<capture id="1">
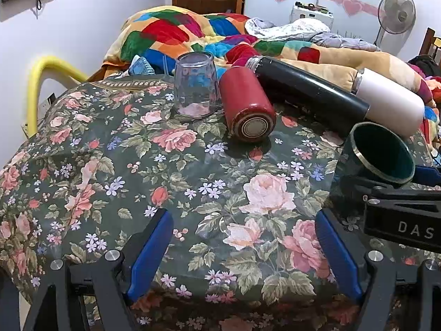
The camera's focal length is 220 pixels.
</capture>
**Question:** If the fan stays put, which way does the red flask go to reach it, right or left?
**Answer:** right

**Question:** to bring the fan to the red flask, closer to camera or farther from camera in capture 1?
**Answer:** closer

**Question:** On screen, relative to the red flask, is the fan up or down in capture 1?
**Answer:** up

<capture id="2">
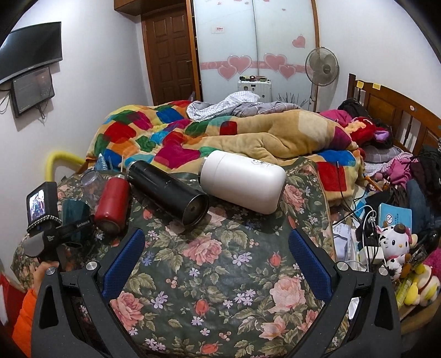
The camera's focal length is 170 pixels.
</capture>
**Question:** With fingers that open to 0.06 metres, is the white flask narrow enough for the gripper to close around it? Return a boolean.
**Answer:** False

